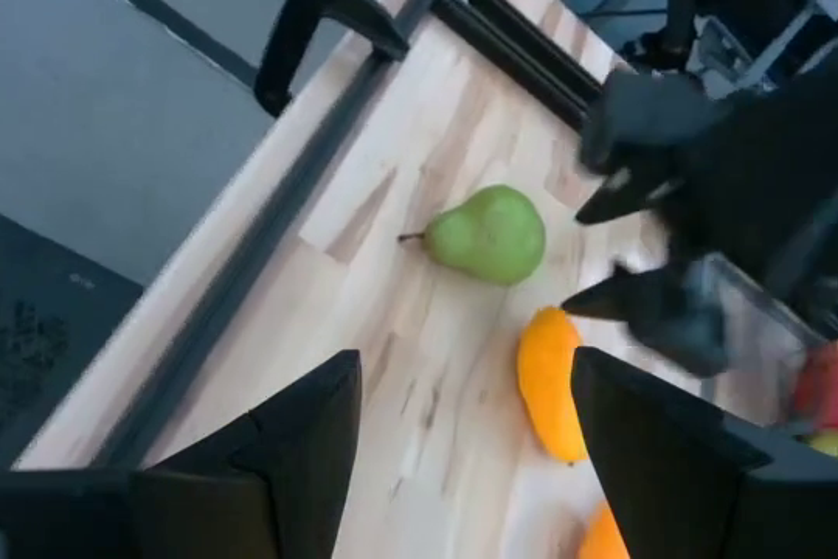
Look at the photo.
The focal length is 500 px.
The orange fruit seen at (548, 340) should sit in the middle of the final image. Adding canvas is not allowed, only trimming: which side, left or right?
Answer: left
If this photo were flipped horizontally, would the orange fruit seen at (548, 340) appear on the left or right side of the gripper?
Answer: left
If a level laser beam moves downward across the image from its top, which of the pear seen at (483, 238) or the orange fruit seen at (548, 340) does it cross first?
Answer: the pear
